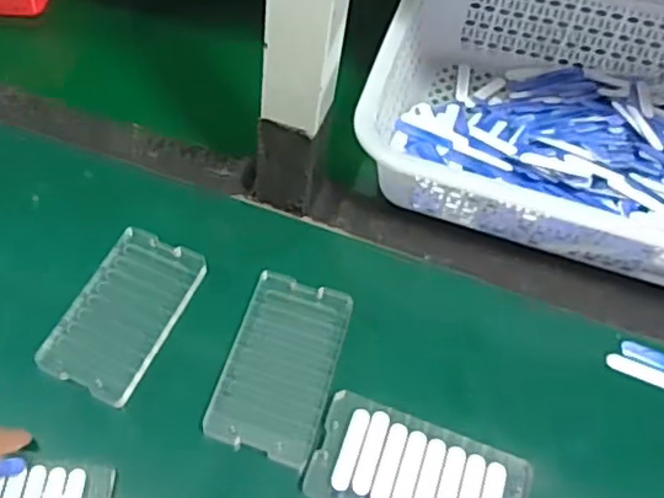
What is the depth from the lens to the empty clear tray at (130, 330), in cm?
48.2
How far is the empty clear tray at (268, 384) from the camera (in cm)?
45.4
